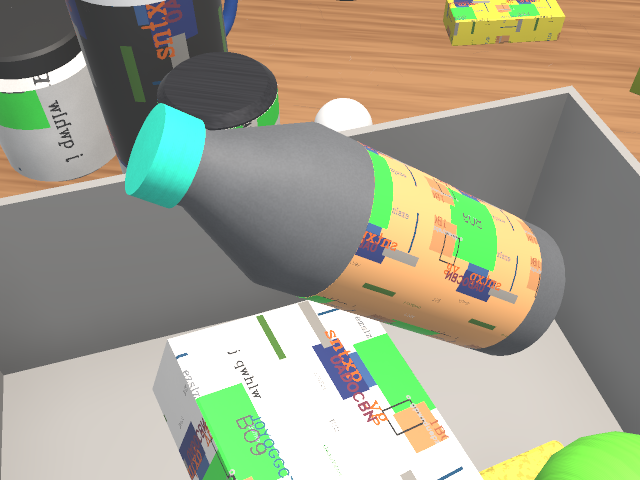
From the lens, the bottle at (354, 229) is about twenty-one centimetres away.
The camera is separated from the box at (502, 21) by fifty-two centimetres.
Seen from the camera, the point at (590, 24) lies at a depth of fifty-five centimetres.
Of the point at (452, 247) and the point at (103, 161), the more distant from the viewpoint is the point at (103, 161).
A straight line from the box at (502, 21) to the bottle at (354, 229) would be thirty-eight centimetres long.
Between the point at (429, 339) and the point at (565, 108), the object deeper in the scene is the point at (429, 339).
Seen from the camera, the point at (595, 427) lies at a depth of thirty-two centimetres.
